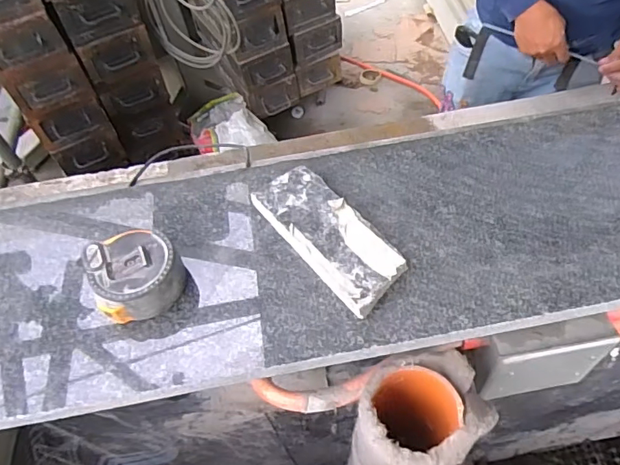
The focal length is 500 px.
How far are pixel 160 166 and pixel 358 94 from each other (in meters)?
1.449

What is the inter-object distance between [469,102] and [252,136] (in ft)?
2.877

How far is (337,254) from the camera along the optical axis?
40.9 centimetres

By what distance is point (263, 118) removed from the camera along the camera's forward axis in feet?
6.637

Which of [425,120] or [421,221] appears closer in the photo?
[421,221]

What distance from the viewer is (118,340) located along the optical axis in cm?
40.5

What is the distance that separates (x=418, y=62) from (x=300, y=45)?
75.3cm

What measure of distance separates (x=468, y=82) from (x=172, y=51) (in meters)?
1.055

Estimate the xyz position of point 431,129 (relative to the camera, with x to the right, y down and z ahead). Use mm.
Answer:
(273, -232, 1099)

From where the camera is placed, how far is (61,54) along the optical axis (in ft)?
4.844

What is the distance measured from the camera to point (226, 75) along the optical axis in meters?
2.152

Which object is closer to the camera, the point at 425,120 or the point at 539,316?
the point at 539,316

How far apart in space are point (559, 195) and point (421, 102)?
1.989 meters

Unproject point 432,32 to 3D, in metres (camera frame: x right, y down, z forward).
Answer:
(0.646, -1.055, 2.557)

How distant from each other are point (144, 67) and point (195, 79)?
418mm

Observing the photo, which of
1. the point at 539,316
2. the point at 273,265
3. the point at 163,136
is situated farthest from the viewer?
the point at 163,136

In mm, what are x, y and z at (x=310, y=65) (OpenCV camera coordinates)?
(3, -698, 2053)

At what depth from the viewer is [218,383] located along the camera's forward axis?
38.3 cm

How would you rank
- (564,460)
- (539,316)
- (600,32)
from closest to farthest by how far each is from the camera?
(539,316) < (600,32) < (564,460)

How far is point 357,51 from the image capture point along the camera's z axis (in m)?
2.593

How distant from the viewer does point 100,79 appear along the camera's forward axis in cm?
159.2

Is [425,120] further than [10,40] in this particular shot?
No

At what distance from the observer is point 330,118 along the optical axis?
2.290 metres
